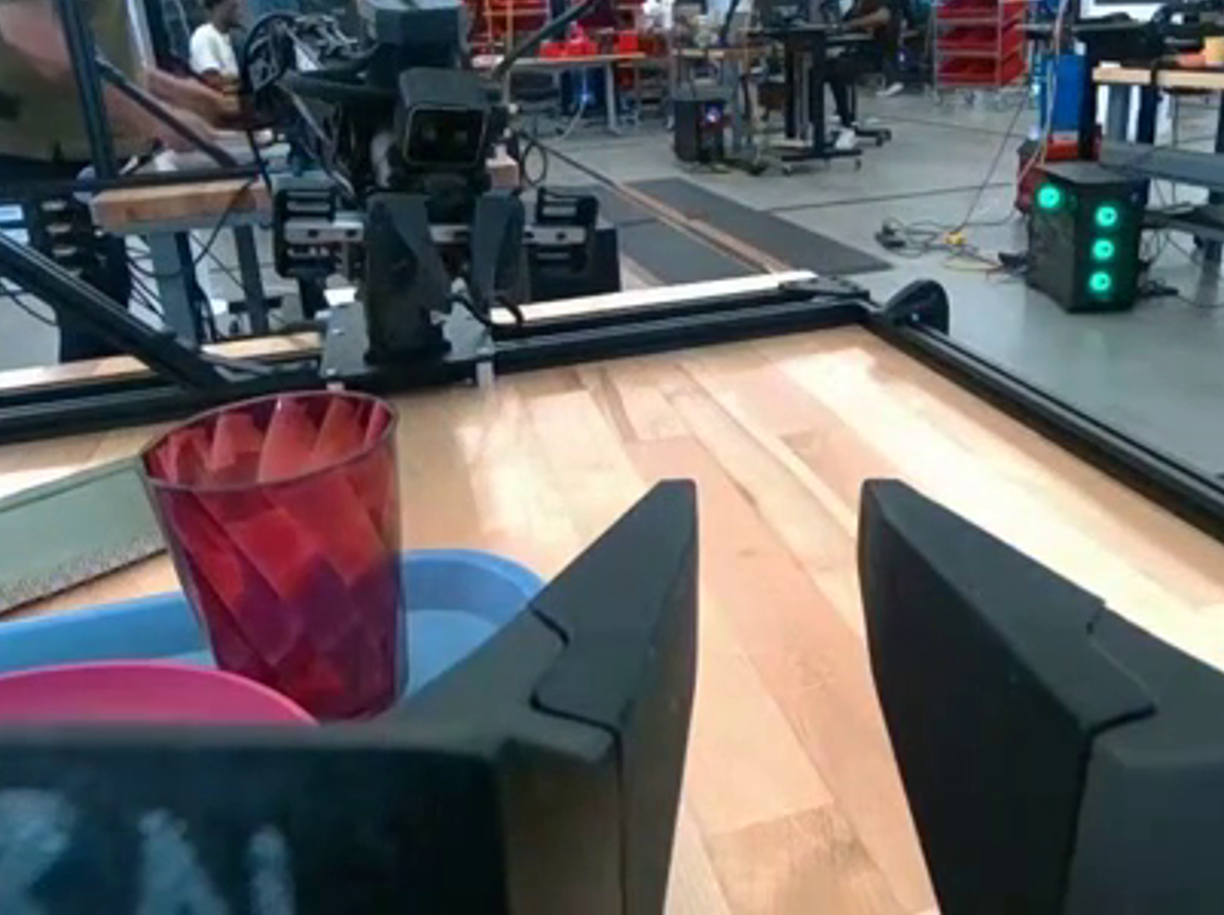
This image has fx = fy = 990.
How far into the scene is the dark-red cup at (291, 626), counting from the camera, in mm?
About 335 millimeters.

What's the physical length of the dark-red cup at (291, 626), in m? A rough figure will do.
That's around 0.11 meters.

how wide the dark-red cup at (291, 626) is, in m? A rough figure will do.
That'd be about 0.07 meters.

